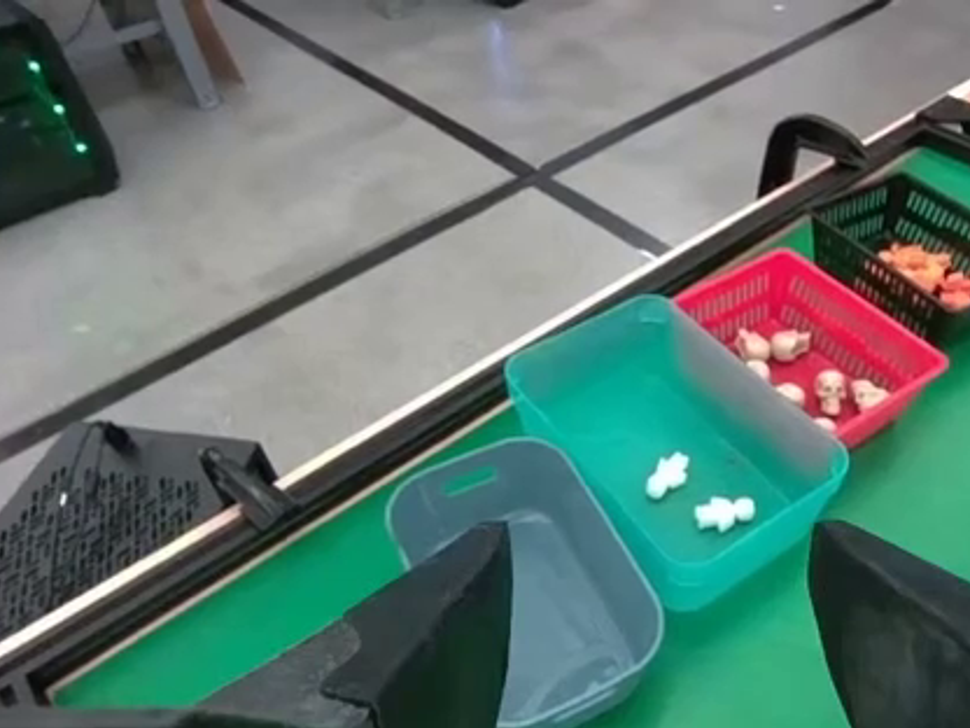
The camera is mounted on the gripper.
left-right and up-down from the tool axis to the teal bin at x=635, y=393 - Right by 0.018m; down by 0.104m
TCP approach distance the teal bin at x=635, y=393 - 0.414m
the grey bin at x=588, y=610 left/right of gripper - Left
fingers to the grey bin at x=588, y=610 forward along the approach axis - 0.267m
